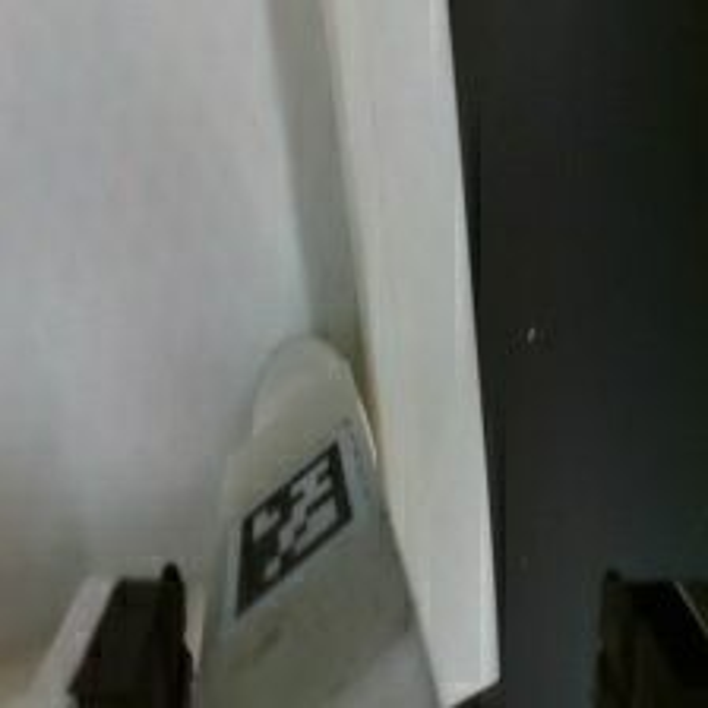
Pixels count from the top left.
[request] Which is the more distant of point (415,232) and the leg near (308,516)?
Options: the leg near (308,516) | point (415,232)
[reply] point (415,232)
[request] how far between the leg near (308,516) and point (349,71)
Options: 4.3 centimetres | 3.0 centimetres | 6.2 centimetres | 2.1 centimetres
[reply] 6.2 centimetres
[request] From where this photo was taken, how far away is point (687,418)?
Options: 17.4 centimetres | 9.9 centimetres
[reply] 17.4 centimetres
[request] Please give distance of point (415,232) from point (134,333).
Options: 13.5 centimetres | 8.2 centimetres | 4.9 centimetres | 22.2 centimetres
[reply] 8.2 centimetres
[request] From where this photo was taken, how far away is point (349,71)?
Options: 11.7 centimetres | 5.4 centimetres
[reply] 11.7 centimetres
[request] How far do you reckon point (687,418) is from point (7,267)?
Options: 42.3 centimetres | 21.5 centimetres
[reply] 21.5 centimetres
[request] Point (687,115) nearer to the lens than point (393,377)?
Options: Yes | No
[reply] No
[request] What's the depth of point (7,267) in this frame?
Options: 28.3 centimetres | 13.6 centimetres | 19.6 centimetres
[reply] 13.6 centimetres
